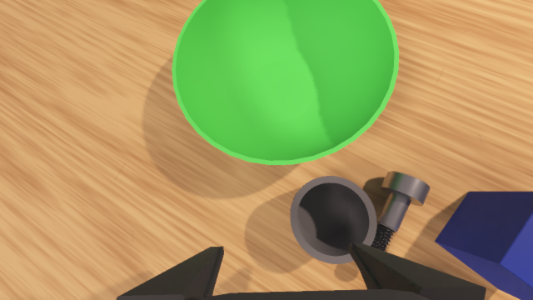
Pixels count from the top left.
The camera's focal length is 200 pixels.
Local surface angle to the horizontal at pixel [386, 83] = 80 deg
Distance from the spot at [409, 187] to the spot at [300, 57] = 15 cm
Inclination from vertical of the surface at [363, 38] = 23 deg
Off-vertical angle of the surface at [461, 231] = 0 deg
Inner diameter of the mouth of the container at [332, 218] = 5 cm
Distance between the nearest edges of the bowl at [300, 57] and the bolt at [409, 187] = 5 cm
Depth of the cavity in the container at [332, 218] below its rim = 4 cm
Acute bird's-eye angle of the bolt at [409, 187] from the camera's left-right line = 61 deg
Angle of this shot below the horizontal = 77 deg
